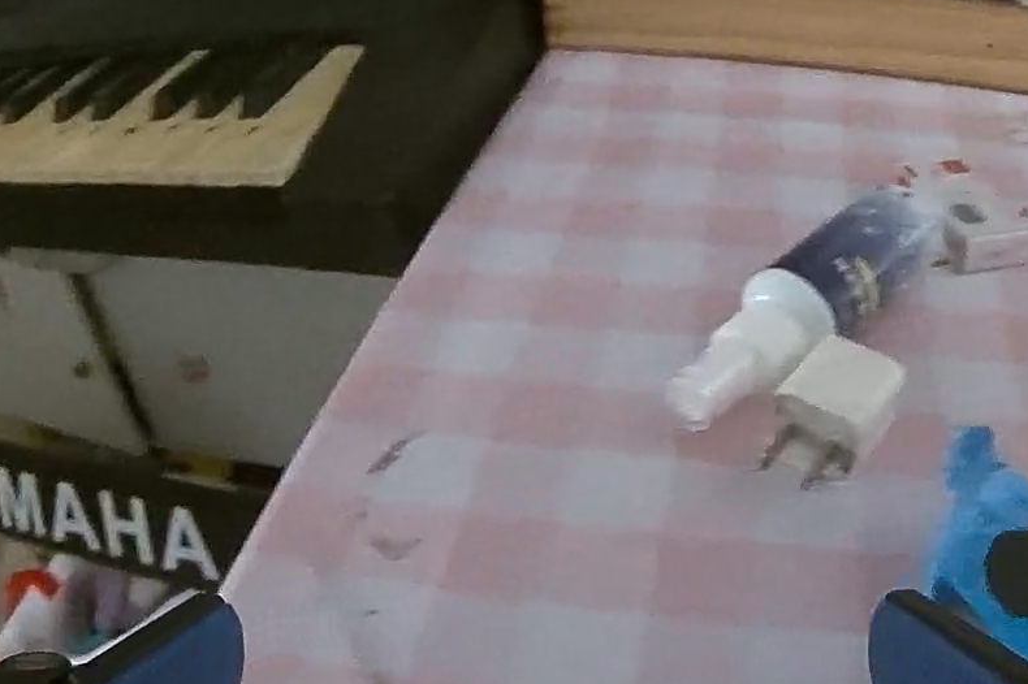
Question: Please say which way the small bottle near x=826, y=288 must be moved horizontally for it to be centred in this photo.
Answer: left

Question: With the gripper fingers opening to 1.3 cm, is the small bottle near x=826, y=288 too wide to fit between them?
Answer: yes

